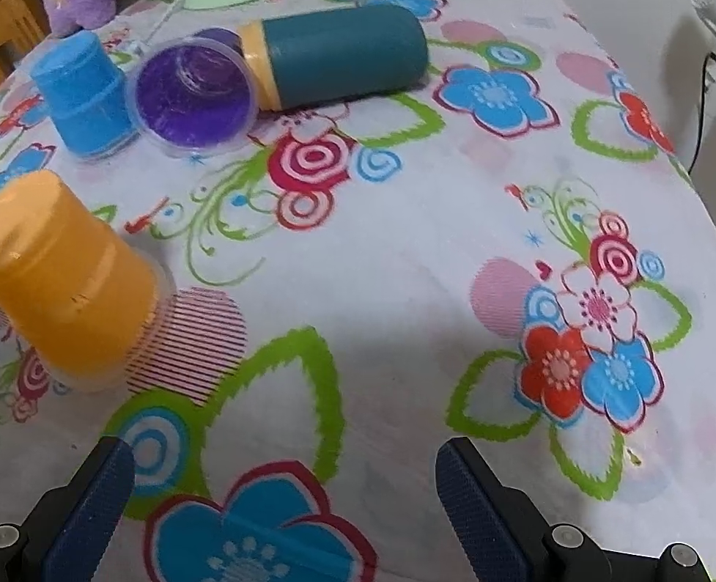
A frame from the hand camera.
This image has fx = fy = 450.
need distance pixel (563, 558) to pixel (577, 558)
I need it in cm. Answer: Roughly 0.3 centimeters.
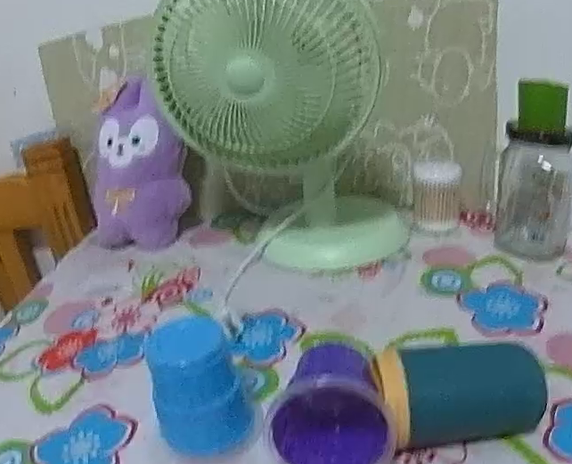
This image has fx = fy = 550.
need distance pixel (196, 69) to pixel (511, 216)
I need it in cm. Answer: Roughly 33.9 centimeters.
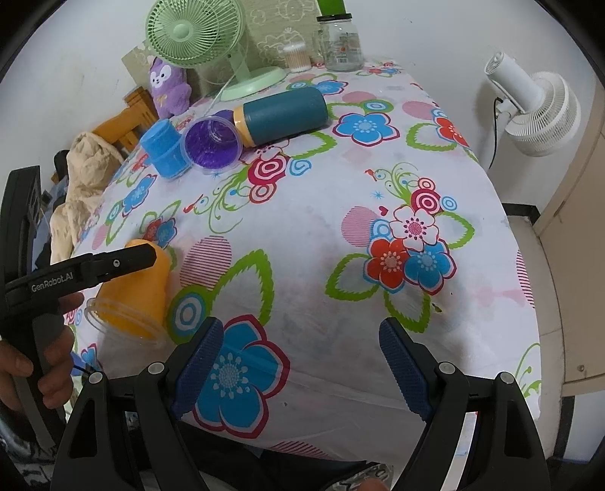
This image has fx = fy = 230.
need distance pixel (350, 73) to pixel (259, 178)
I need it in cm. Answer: Roughly 35.0 centimeters.
